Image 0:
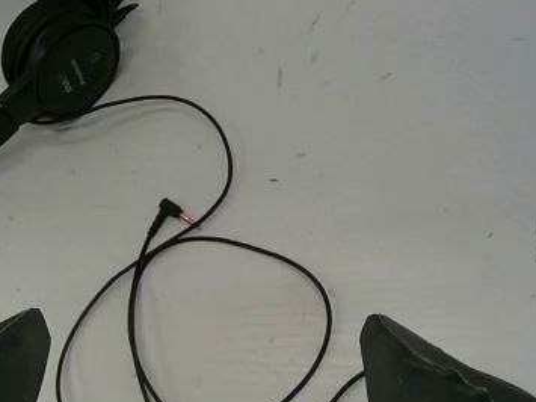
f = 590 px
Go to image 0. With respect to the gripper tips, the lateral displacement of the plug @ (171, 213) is 3 cm left.
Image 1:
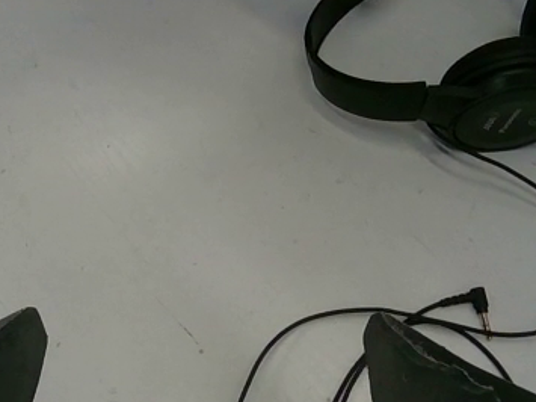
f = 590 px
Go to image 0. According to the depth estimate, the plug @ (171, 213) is 34 cm from the camera.
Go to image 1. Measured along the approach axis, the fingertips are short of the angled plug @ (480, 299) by 10 cm.
